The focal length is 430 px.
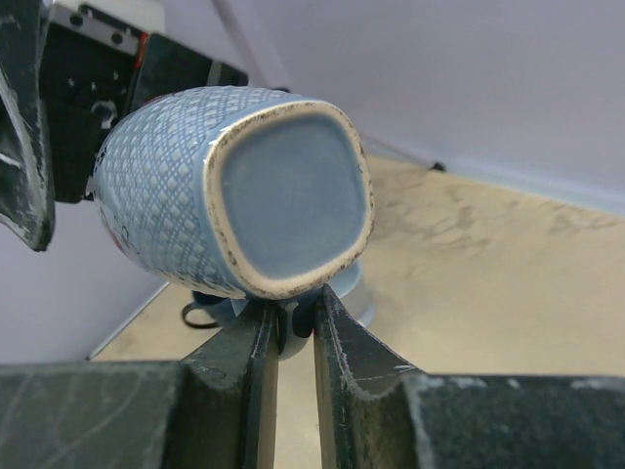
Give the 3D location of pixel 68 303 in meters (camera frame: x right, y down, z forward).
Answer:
(-0.432, 0.122, 0.732)

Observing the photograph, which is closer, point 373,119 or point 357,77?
point 357,77

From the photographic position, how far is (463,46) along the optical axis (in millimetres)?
559

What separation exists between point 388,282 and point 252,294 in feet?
1.721

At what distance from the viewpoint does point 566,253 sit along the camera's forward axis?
0.535m

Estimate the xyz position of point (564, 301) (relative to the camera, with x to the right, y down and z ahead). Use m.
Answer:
(0.292, 0.078, 0.496)

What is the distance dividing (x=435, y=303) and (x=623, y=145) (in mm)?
290

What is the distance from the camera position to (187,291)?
756mm

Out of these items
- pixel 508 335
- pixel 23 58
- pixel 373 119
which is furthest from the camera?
pixel 373 119

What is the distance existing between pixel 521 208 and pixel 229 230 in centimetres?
60.4

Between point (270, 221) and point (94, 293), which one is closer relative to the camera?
point (270, 221)

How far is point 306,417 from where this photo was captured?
51.6 centimetres

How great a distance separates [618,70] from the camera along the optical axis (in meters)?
0.456

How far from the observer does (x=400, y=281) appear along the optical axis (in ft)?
1.964

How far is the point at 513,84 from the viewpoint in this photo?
550 millimetres

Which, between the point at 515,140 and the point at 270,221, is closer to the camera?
the point at 270,221

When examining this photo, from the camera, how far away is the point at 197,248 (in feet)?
0.314

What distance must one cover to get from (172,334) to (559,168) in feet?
2.097

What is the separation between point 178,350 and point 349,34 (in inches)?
22.64

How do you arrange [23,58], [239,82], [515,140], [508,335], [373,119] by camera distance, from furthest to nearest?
[373,119] > [515,140] > [508,335] > [239,82] > [23,58]

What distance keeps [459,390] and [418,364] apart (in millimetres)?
512

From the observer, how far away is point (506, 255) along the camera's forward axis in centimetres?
56.6

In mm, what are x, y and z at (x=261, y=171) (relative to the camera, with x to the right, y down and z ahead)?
(-11, -14, 93)
